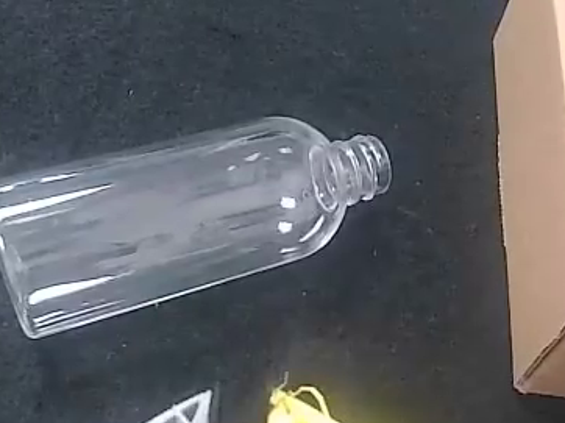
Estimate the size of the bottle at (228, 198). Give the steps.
Actual span: about 11.3 cm
Edge pixels: (1, 264), (388, 153)
Span in pixels = sqrt((388 - 1)^2 + (264 - 153)^2) = 403 px
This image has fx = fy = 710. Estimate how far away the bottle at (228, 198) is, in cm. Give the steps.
Depth = focal length * actual span / span in pixels = 710 * 11.3 / 403 = 19.9 cm
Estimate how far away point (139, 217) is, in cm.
18.9
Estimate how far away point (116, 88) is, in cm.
25.5
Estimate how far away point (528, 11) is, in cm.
24.4
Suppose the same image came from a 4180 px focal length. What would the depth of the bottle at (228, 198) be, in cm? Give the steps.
Depth = focal length * actual span / span in pixels = 4180 * 11.3 / 403 = 117.2 cm
